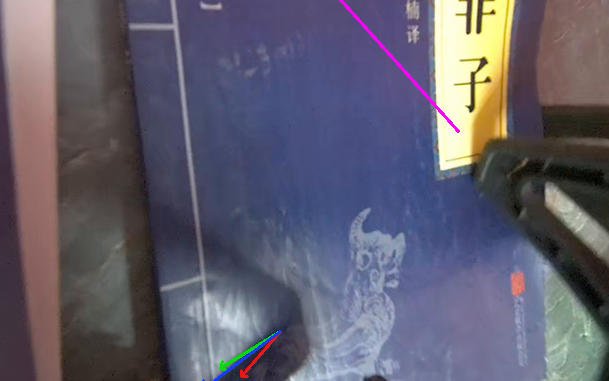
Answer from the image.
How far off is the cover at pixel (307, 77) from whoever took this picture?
0.106 metres
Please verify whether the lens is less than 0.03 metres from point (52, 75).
No
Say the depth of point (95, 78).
0.084 metres
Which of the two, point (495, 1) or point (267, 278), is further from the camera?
Point (495, 1)
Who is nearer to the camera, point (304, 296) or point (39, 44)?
Point (39, 44)
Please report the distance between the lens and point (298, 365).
0.116 metres
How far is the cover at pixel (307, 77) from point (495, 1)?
0.075 metres
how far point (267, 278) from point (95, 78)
0.060 metres
